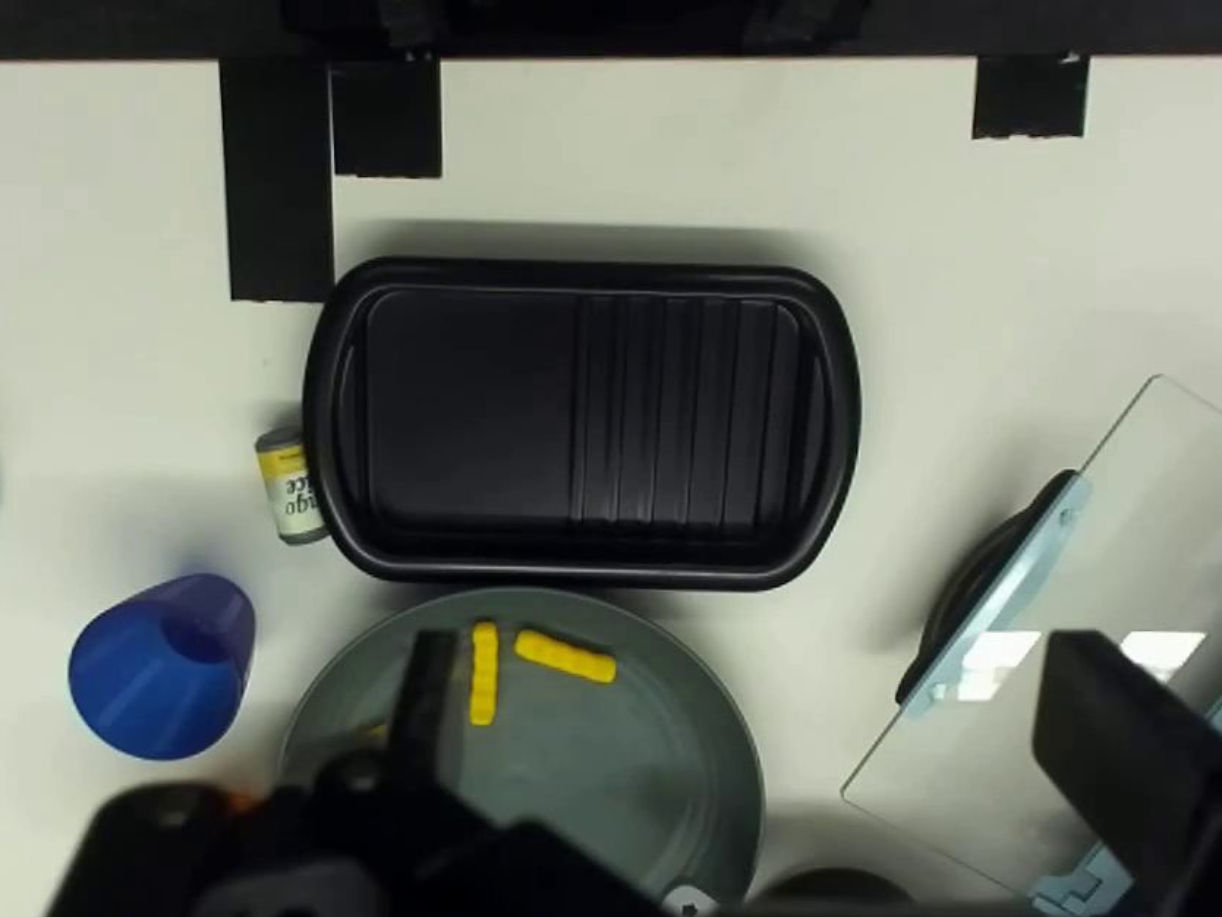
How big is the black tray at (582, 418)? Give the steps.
Real span ~ 25.9 cm
Opposite edges: (306, 416), (858, 431)
Span in pixels = sqrt((858 - 306)**2 + (431 - 416)**2) = 552 px
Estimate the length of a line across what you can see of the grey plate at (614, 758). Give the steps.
Real span ~ 22.9 cm
Opposite edges: (343, 650), (763, 795)
Span in pixels = sqrt((763 - 343)**2 + (795 - 650)**2) = 444 px
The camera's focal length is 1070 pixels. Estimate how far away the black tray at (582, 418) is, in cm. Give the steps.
Depth = focal length * real span / span in pixels = 1070 * 25.9 / 552 = 50.2 cm
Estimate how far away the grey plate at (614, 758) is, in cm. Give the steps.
Depth = focal length * real span / span in pixels = 1070 * 22.9 / 444 = 55.2 cm
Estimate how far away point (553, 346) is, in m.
0.52
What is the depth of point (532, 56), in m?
0.48
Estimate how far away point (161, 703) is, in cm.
54.1
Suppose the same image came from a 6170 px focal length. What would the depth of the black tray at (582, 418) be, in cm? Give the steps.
Depth = focal length * real span / span in pixels = 6170 * 25.9 / 552 = 289.5 cm
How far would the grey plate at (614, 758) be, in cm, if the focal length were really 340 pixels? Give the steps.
Depth = focal length * real span / span in pixels = 340 * 22.9 / 444 = 17.5 cm
